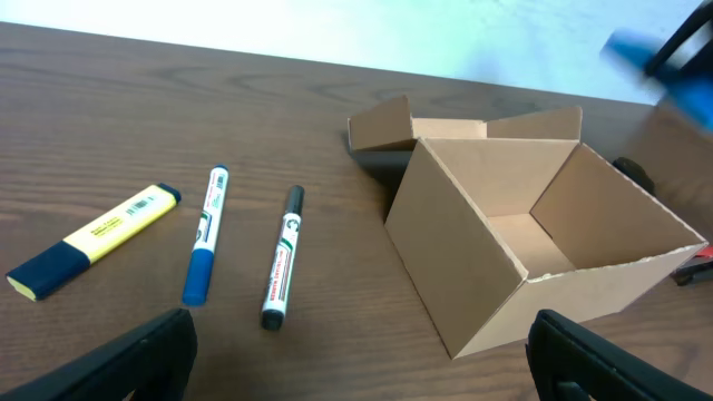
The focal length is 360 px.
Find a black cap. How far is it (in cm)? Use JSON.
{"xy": [295, 198], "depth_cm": 32.3}
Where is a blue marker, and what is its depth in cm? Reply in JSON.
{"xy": [206, 235], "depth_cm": 27.0}
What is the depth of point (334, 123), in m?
0.464
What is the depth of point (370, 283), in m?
0.292
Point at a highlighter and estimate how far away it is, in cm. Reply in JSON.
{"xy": [58, 265], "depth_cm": 22.6}
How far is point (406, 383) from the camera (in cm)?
23.8
